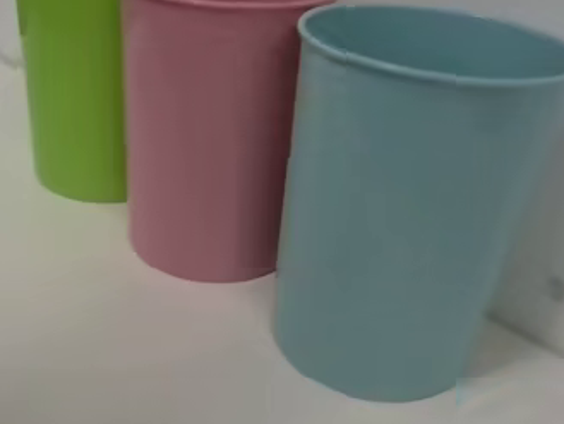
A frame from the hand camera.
[request] How long is the light blue bin, measured along its longest visible side, in millimeters? Format: JSON
[reply] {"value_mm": 263}
[request] Could you tell me the width of the light blue bin, in millimeters? Format: JSON
[reply] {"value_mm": 144}
[request] Report the depth value at the light blue bin. Report lengths in millimeters. Format: JSON
[reply] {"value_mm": 379}
